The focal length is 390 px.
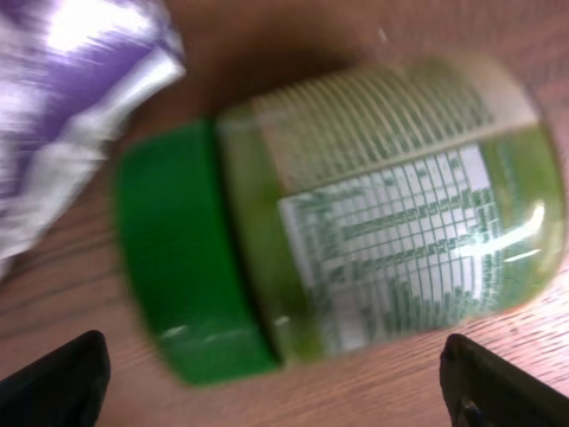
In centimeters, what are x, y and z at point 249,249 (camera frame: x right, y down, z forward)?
(-0.7, 0.7, 7.2)

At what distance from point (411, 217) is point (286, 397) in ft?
0.358

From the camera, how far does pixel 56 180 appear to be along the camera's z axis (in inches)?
4.23

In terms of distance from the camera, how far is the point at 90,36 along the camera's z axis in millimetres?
77

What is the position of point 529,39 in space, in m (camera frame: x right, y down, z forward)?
(0.080, -0.057, 0.127)

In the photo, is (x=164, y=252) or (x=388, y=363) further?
(x=388, y=363)

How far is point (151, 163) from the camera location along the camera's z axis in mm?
79

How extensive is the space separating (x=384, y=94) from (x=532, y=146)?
28 mm

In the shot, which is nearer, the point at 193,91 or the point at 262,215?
the point at 262,215

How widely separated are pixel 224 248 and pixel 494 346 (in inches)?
4.96

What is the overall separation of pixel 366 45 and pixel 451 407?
10.7cm

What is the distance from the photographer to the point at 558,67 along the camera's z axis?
0.129 metres

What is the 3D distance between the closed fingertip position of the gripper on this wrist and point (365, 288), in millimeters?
35

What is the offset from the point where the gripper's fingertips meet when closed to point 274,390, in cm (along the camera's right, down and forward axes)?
(-0.1, 3.4, 5.4)

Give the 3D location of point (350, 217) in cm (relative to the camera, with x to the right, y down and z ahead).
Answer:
(1.2, 0.1, 7.0)

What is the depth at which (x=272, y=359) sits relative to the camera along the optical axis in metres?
0.082

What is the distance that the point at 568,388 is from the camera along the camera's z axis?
152 mm

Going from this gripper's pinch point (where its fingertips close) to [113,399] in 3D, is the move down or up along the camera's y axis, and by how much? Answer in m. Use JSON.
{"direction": "down", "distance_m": 0.038}

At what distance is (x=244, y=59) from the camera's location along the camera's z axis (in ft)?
0.413

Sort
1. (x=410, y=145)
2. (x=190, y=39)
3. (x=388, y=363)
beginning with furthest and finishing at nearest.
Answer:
(x=388, y=363), (x=190, y=39), (x=410, y=145)

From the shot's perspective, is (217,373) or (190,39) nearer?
(217,373)

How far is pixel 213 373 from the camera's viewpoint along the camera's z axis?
82 mm

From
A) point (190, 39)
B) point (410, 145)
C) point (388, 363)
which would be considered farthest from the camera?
point (388, 363)

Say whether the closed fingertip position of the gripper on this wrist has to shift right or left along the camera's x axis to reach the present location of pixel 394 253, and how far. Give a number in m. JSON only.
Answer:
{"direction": "right", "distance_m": 0.023}

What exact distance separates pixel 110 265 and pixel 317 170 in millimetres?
100

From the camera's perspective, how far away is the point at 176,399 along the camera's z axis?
0.149 meters

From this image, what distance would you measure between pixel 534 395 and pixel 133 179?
0.083 m
